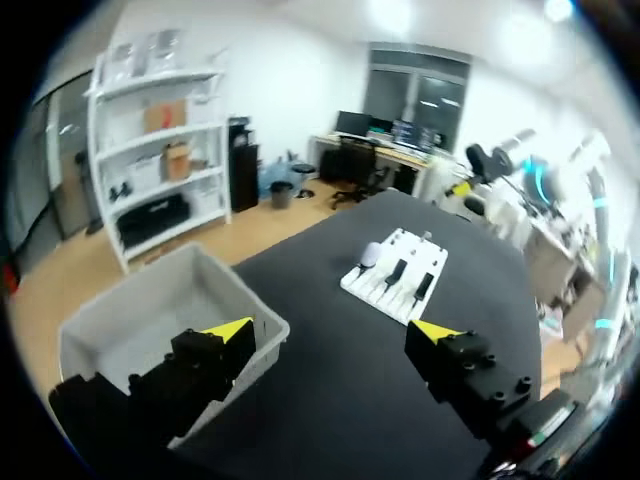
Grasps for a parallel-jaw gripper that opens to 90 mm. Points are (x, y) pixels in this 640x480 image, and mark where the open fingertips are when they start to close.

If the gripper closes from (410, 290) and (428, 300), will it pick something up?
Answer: Yes

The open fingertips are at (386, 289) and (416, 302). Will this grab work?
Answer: No

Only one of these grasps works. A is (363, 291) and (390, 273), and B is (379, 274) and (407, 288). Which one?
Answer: B

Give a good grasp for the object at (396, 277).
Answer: [[384, 276], [402, 285]]

